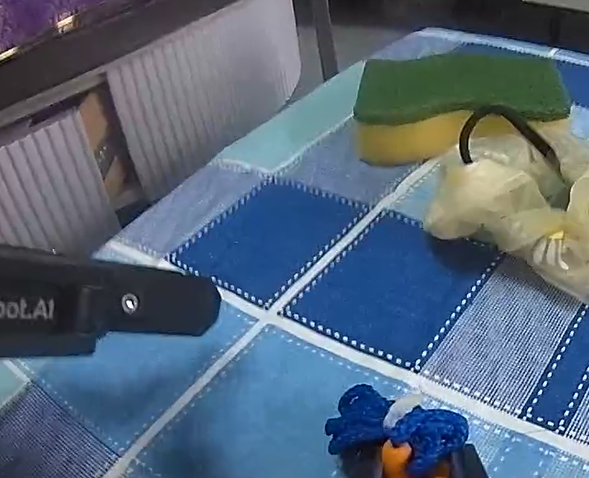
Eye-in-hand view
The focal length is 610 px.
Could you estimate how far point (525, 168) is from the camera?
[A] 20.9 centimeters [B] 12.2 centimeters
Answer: A
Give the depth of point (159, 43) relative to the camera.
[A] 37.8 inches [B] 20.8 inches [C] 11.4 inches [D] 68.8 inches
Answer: B
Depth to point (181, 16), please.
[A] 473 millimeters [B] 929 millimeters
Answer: A
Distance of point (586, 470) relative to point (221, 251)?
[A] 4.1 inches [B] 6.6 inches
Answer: B
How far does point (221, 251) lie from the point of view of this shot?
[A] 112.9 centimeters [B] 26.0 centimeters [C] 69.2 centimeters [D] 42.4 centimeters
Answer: B
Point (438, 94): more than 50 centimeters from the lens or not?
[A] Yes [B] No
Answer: B
